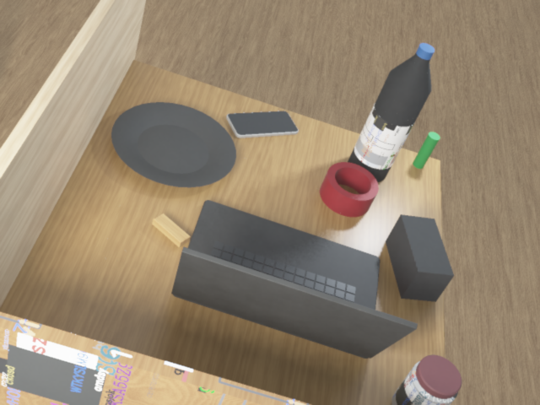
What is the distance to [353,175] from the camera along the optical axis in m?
1.555

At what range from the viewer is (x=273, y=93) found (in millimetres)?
3114

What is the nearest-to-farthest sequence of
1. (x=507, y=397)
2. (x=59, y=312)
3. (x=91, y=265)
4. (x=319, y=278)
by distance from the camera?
1. (x=59, y=312)
2. (x=91, y=265)
3. (x=319, y=278)
4. (x=507, y=397)

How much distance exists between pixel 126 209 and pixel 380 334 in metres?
0.506

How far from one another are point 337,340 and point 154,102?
63.8 centimetres

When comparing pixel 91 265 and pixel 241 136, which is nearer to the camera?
pixel 91 265

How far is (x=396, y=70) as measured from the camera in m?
1.462

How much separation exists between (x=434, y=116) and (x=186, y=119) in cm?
198.3

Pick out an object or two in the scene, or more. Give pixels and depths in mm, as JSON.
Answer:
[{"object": "bottle", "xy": [394, 114], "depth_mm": 1484}, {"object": "phone", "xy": [261, 124], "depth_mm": 1627}]

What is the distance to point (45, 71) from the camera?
2810 millimetres

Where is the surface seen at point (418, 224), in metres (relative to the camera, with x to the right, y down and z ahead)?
(0.276, 0.040, 1.431)

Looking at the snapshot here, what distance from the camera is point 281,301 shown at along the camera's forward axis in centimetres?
113.0

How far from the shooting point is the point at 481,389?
2331mm

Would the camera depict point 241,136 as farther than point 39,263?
Yes

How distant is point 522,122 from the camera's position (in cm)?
349.7

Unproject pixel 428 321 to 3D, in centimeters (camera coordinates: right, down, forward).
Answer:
(28.3, 21.2, 137.4)

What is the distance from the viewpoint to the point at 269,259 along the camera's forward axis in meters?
1.353

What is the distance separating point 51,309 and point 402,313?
0.606 metres
